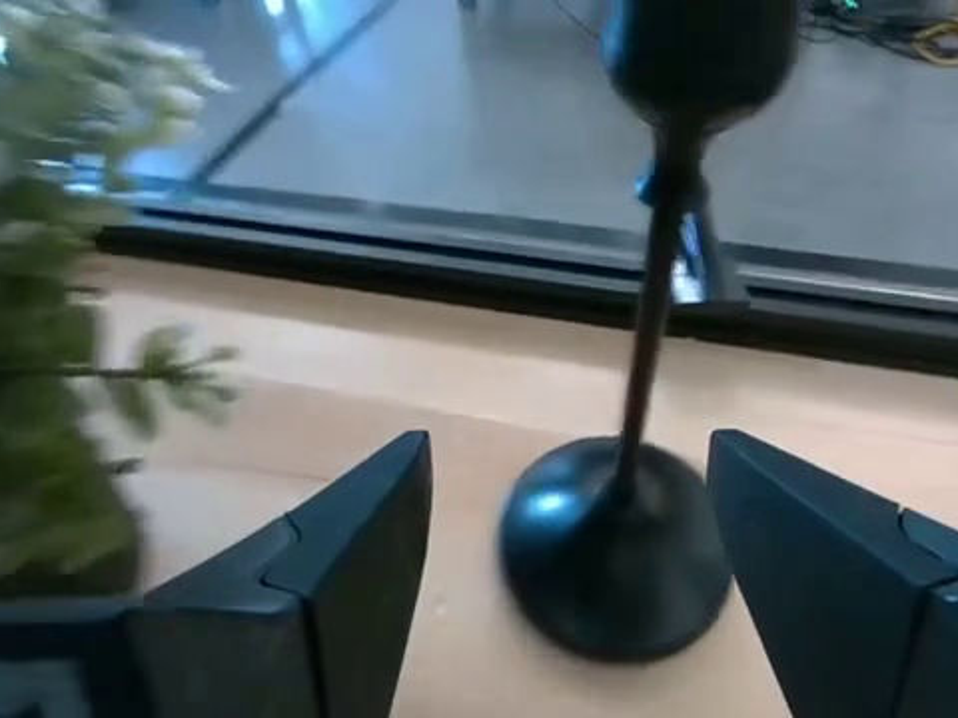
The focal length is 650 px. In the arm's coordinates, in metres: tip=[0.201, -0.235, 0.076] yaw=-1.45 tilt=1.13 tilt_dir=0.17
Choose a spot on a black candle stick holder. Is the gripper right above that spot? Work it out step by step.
Black candle stick holder: pixel (617, 553)
Spot straight below the gripper: (591, 648)
Offset right in the picture: about 0.008 m
Offset up in the picture: about 0.023 m
Picture right, in the arm's axes = (cos(yaw), sin(yaw)) = (cos(-1.45), sin(-1.45)) = (0.121, -0.993)
Picture up, in the arm's axes = (-sin(yaw), cos(yaw)) = (0.993, 0.121)
Move = offset right * picture right + offset up * picture up = 0.008 * (0.121, -0.993) + 0.023 * (0.993, 0.121) = (0.024, -0.005) m
Goal = tip + move = (0.201, -0.235) + (0.024, -0.005) = (0.225, -0.240) m
Length of the move = sqrt(0.024^2 + (-0.005)^2) = 0.025 m
Lined up (within 0.02 m)? 0.025 >= 0.02, so no
